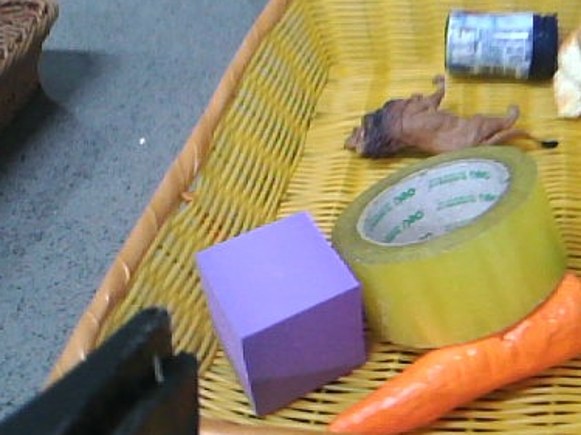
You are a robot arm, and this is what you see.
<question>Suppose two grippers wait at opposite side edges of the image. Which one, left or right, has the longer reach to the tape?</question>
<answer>Left</answer>
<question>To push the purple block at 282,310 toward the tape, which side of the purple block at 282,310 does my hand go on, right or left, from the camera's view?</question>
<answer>Left</answer>
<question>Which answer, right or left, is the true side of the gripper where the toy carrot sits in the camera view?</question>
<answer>Right</answer>
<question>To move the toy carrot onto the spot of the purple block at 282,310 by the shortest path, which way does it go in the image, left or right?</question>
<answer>Left</answer>
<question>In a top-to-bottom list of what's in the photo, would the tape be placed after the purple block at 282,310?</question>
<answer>No</answer>
